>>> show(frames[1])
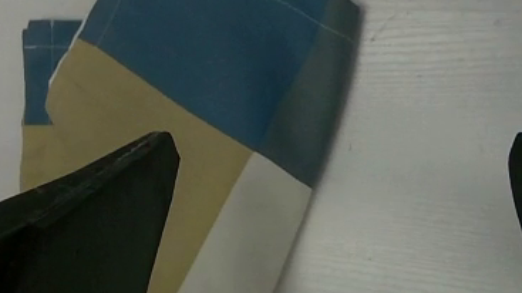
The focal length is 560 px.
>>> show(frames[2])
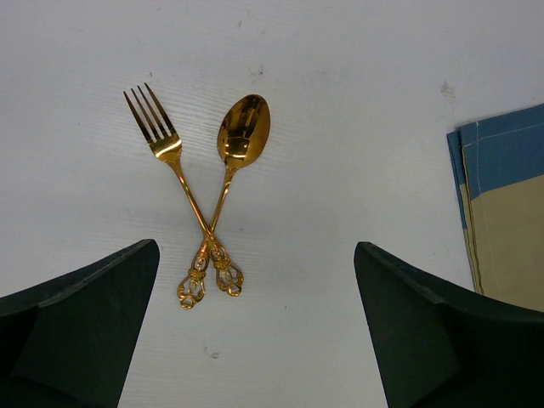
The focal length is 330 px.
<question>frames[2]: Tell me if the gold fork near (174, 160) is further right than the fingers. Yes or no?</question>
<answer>No.</answer>
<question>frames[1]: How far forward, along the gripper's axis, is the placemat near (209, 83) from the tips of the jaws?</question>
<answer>Approximately 5.3 inches.</answer>
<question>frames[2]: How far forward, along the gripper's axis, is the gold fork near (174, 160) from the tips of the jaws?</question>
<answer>Approximately 5.3 inches.</answer>
